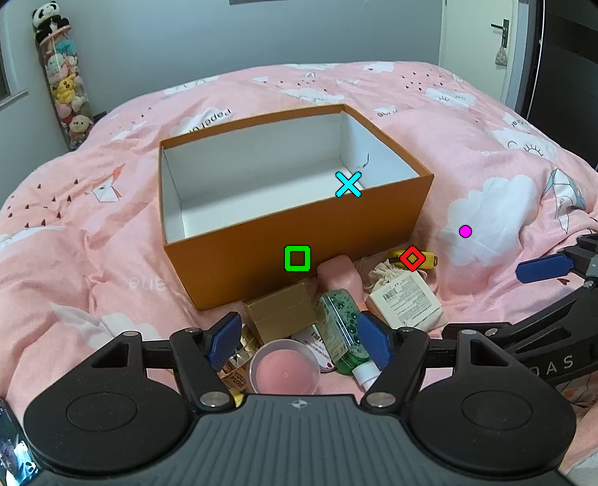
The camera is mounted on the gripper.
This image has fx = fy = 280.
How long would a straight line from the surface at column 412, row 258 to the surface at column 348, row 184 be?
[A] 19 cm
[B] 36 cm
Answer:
[A]
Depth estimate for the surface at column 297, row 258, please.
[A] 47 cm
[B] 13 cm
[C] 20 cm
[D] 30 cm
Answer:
[D]
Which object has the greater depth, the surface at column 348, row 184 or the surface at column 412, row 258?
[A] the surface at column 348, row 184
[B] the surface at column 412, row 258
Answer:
[A]
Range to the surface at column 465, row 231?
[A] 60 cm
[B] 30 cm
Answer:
[B]
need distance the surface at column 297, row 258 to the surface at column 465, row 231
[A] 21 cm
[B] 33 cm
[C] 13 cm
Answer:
[A]
